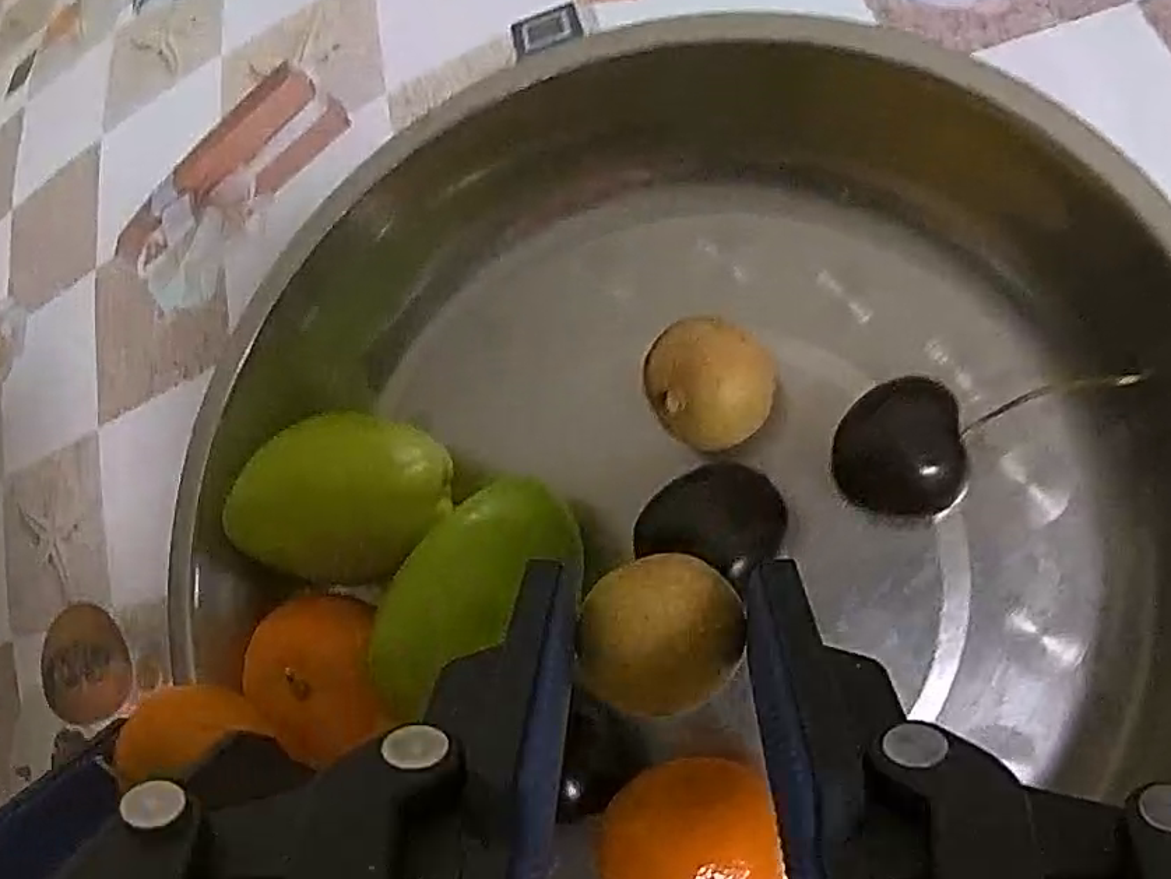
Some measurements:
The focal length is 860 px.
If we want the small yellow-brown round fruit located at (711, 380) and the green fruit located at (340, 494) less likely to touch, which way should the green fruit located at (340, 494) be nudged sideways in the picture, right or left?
left
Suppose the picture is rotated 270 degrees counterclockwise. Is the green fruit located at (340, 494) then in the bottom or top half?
top
